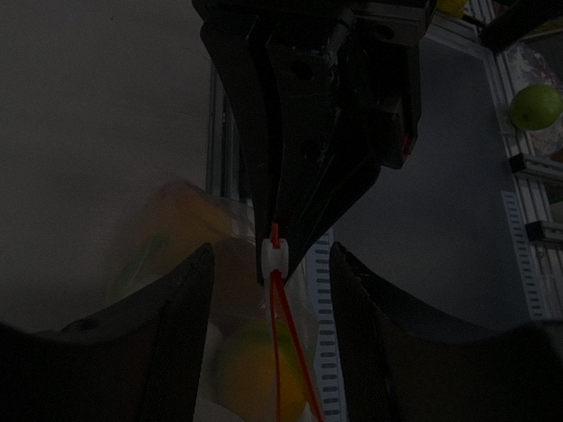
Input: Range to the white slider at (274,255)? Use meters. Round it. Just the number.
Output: 0.18
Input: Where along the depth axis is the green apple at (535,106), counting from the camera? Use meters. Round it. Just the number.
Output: 0.69
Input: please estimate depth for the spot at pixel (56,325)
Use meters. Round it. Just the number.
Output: 0.32
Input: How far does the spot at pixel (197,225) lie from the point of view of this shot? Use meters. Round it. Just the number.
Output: 0.32
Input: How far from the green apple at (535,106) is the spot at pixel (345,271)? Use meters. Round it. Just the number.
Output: 0.74
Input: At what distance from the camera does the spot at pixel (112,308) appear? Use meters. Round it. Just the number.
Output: 0.09
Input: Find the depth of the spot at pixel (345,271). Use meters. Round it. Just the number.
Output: 0.12
